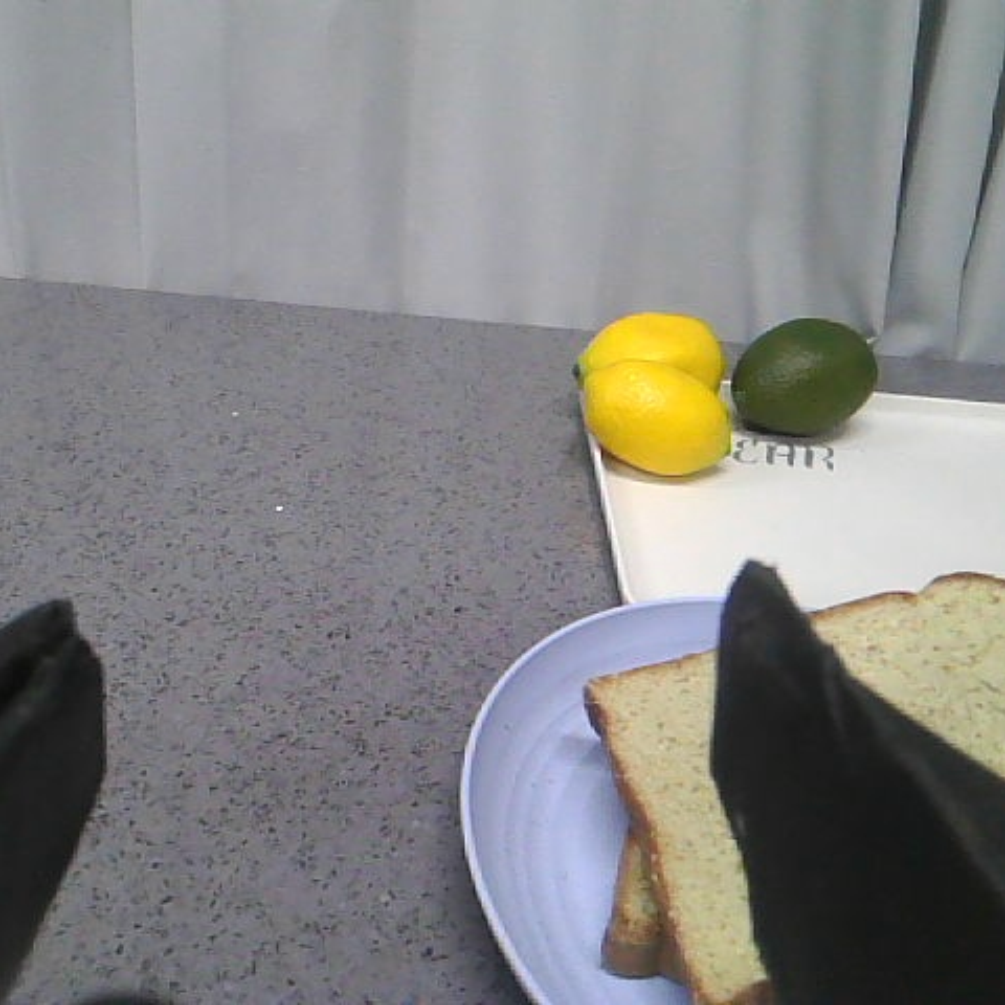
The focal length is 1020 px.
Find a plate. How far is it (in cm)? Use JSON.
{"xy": [537, 794], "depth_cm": 33.9}
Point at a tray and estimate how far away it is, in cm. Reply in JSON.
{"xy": [851, 511], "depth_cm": 53.3}
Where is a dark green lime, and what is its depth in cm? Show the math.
Position in the image: (805, 375)
Edges: (731, 377), (876, 377)
Apparent span = 876 - 731 = 145 px
Actual span ≈ 7.8 cm
Distance from the camera = focal length · actual span / apparent span = 1020 · 7.8 / 145 = 54.9 cm
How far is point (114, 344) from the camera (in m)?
0.654
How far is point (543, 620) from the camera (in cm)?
43.5
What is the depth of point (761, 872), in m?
0.098
